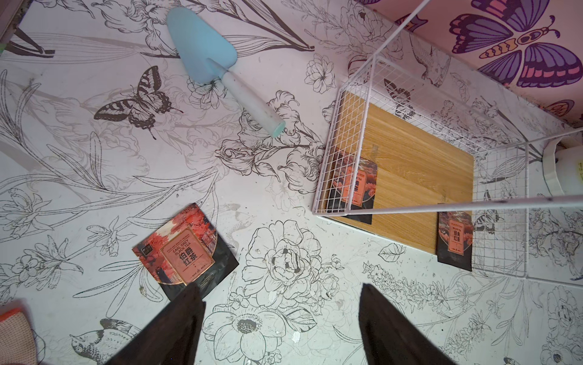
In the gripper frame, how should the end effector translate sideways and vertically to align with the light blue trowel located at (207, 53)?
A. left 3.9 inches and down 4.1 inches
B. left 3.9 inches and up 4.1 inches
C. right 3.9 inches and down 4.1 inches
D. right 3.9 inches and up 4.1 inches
B. left 3.9 inches and up 4.1 inches
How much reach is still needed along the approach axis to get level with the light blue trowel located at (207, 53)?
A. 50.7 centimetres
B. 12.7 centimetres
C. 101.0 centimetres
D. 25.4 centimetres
D. 25.4 centimetres
